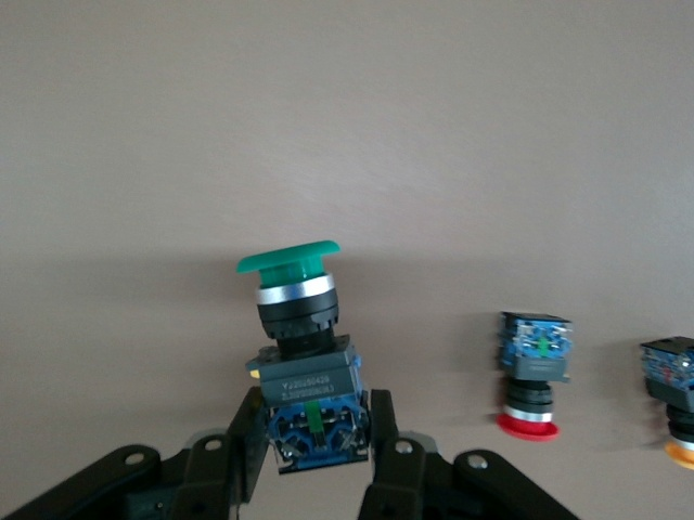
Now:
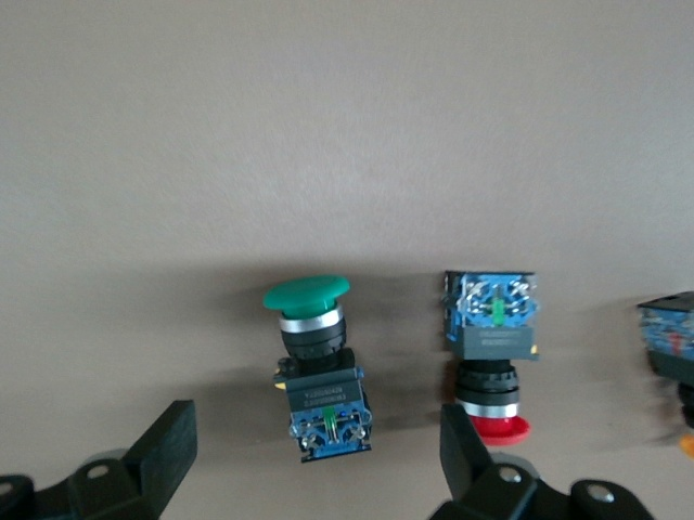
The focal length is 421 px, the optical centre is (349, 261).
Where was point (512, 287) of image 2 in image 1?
[554, 330]
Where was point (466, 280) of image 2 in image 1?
[521, 322]
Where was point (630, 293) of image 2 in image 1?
[636, 334]
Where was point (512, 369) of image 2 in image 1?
[548, 388]
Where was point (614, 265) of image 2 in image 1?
[626, 314]
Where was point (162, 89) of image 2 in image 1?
[306, 168]
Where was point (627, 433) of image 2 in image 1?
[626, 438]
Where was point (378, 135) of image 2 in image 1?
[461, 210]
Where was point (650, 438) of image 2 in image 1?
[643, 443]
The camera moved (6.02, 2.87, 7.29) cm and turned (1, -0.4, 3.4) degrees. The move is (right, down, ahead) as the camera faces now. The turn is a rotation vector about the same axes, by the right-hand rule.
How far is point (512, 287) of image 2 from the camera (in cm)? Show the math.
In image 1: (554, 330)
Lens distortion: small
Corrected for the turn = (554, 330) rotated by (-1, 0.4, -3.4) degrees = (562, 325)
Shift in x = 562 - 512 = 50 px
Pixels from centre = 562 - 349 = 213 px
Depth = (focal length * move right - pixels from centre * move ahead) / shift = (421 * 6.02 - 213 * 7.29) / 50 = (2534.42 - 1552.77) / 50 = 981.65 / 50 = 19.6 cm
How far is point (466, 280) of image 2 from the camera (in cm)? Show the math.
In image 1: (521, 322)
Lens distortion: small
Corrected for the turn = (521, 322) rotated by (-1, 0.4, -3.4) degrees = (528, 319)
Shift in x = 528 - 466 = 62 px
Pixels from centre = 528 - 349 = 179 px
Depth = (focal length * move right - pixels from centre * move ahead) / shift = (421 * 6.02 - 179 * 7.29) / 62 = (2534.42 - 1304.91) / 62 = 1229.51 / 62 = 19.8 cm
